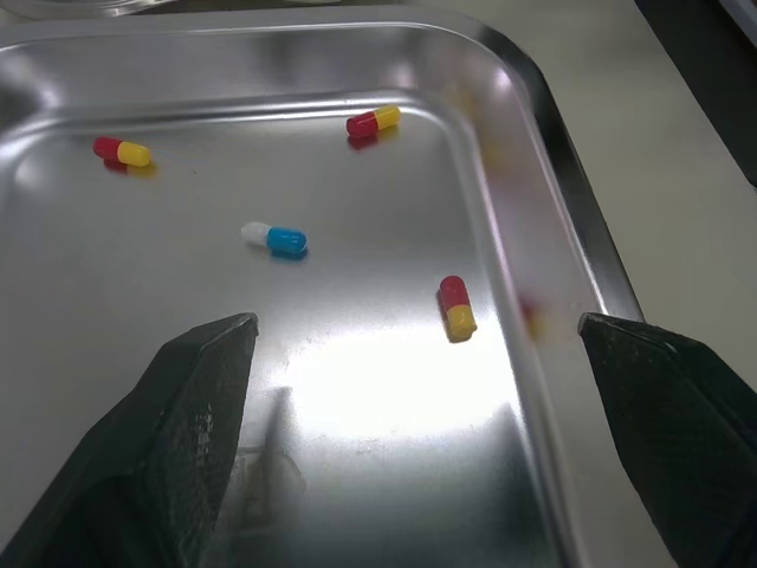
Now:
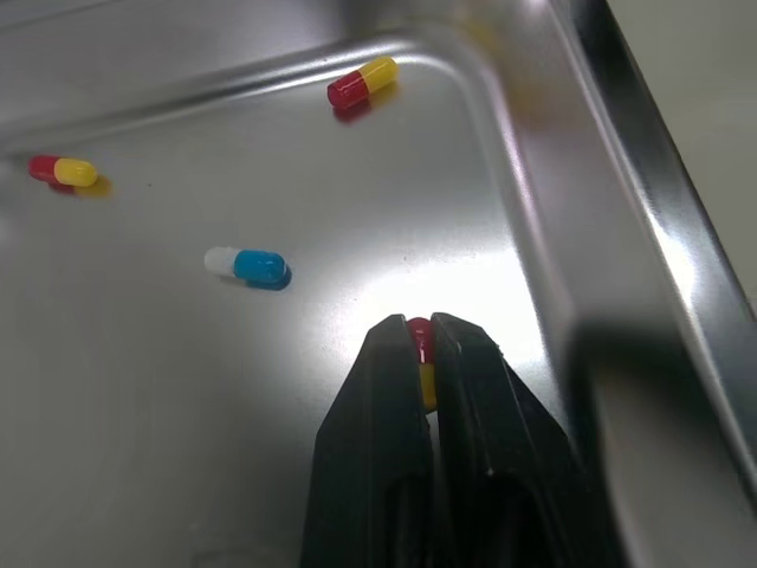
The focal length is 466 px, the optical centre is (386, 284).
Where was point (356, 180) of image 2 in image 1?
[363, 190]
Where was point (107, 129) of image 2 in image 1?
[156, 126]
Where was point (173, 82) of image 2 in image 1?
[220, 98]
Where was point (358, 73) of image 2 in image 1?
[372, 114]
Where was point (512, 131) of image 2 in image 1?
[482, 170]
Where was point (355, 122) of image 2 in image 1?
[364, 151]
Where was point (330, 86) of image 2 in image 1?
[350, 120]
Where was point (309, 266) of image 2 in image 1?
[323, 251]
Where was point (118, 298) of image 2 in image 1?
[157, 257]
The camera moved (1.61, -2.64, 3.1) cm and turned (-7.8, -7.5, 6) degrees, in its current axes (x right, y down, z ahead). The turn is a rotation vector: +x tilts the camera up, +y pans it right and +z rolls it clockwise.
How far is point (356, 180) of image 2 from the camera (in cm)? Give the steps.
Match in image 1: (363, 190)
Lens distortion: small
Corrected for the turn = (363, 190) rotated by (7.8, 7.5, -6) degrees = (411, 121)
Shift in y = 121 - 180 = -59 px
Pixels from centre = 121 - 284 = -163 px
Depth = (focal length * move down - pixels from centre * move ahead) / shift = (466 * (-2.64) - (-163) * 3.1) / (-59) = (-1230.24 - (-505.3)) / (-59) = -724.94 / (-59) = 12.3 cm
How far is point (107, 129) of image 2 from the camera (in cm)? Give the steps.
Match in image 1: (156, 126)
Lens distortion: small
Corrected for the turn = (156, 126) rotated by (7.8, 7.5, -6) degrees = (200, 85)
Shift in x = 200 - 107 = 93 px
Pixels from centre = 200 - 386 = -186 px
Depth = (focal length * move right - pixels from centre * move ahead) / shift = (466 * 1.61 - (-186) * 3.1) / 93 = (750.26 - (-576.6)) / 93 = 1326.86 / 93 = 14.3 cm
